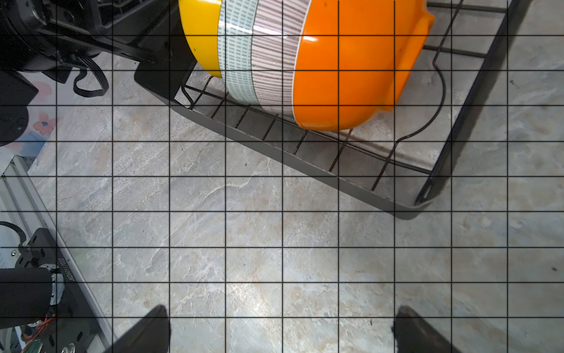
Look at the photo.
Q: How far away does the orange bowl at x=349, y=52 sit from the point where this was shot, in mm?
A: 136
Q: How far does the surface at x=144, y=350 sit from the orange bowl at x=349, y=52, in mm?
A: 154
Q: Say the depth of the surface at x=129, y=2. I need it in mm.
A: 166
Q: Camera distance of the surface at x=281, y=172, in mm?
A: 242
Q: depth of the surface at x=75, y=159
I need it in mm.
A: 391
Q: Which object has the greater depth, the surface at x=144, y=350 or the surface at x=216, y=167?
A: surface at x=216, y=167
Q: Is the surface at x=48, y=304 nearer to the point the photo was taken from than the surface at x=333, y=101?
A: No.
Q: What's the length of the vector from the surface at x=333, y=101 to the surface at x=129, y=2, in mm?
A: 152
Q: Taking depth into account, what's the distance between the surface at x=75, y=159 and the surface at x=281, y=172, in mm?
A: 367
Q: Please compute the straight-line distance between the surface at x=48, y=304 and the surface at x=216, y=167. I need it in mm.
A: 268
